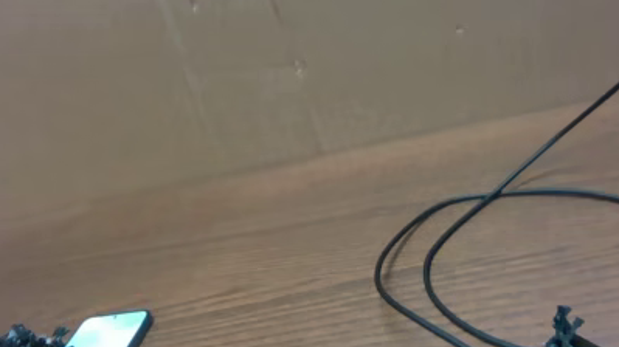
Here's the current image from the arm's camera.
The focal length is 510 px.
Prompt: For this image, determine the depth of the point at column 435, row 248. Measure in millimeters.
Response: 416 mm.

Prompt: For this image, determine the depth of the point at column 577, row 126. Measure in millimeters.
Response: 527 mm.

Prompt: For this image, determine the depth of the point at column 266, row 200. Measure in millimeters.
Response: 597 mm.

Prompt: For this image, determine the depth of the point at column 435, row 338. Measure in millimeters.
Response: 336 mm.

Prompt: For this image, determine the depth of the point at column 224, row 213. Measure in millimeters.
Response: 601 mm.

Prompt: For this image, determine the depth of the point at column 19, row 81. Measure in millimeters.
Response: 711 mm.

